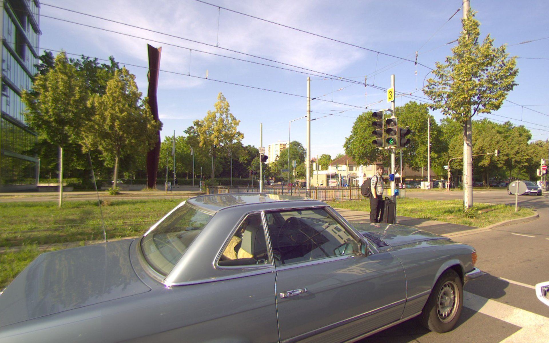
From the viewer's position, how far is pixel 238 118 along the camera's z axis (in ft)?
104

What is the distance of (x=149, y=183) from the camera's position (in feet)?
118

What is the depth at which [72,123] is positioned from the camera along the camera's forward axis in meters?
12.6

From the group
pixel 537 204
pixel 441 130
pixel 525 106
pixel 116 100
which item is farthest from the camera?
pixel 441 130

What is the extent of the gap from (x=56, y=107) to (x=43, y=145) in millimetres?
23721

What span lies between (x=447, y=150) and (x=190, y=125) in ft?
165

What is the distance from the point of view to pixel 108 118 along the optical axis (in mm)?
24550

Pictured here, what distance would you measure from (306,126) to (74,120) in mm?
14627

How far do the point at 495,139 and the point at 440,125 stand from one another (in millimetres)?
16522

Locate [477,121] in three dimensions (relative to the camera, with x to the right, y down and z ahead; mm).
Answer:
(52171, -13076, 73062)

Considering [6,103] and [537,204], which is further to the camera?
[6,103]

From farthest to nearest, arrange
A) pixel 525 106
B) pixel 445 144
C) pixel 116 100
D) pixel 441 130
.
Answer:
pixel 445 144 > pixel 441 130 > pixel 116 100 > pixel 525 106

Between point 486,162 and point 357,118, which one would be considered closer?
point 357,118

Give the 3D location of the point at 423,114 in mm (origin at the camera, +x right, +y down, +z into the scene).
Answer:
(26784, -10290, 51193)

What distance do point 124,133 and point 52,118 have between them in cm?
1389

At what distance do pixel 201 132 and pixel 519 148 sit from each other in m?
69.0

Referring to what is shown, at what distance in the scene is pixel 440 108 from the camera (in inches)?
418

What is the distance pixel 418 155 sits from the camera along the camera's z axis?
51261mm

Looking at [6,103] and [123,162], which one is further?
[123,162]

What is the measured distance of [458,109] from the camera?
9.43 meters

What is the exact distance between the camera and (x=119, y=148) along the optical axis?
28.0 metres

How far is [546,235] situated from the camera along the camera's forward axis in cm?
711

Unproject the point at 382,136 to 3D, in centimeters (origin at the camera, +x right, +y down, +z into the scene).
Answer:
(331, -112, 879)
